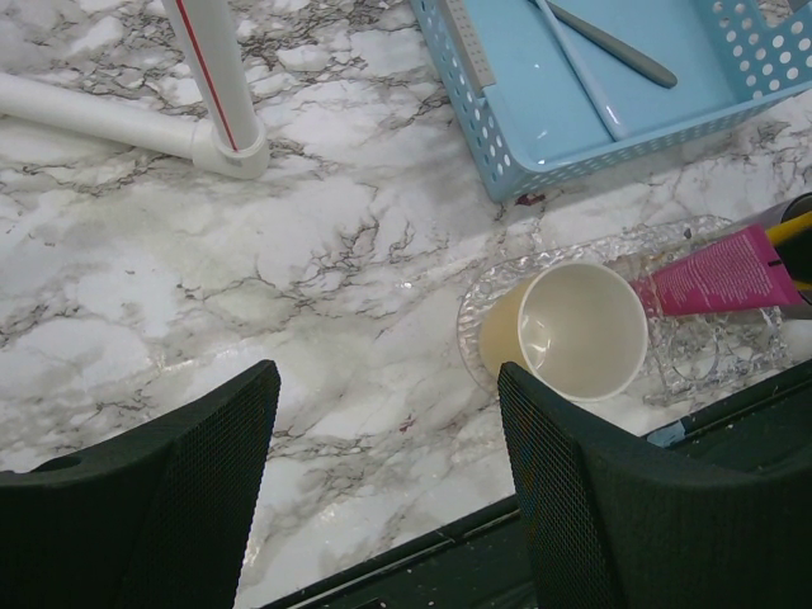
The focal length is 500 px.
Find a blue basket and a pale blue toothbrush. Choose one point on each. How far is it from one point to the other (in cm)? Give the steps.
Blue basket: pixel (508, 141), depth ≈ 31.3 cm
Pale blue toothbrush: pixel (594, 93), depth ≈ 42.0 cm
Gap in the image plane ≈ 12.3 cm
Depth gap = 42.0 - 31.3 = 10.7 cm
Total distance = sqrt(gap in the image plane^2 + depth gap^2) = sqrt(12.3^2 + 10.7^2) = 16.3 cm
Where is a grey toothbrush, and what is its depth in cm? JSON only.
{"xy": [615, 43], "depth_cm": 42.8}
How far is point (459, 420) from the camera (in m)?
0.365
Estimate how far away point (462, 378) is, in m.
0.370
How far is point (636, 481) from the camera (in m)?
0.062
